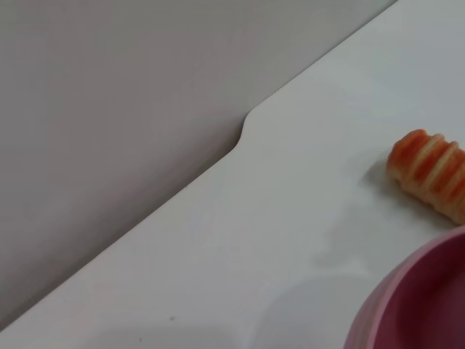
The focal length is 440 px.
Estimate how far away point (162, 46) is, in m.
0.31
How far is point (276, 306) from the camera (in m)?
0.31
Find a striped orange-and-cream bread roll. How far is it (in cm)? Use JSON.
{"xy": [432, 174], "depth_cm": 33.2}
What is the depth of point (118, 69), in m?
0.29
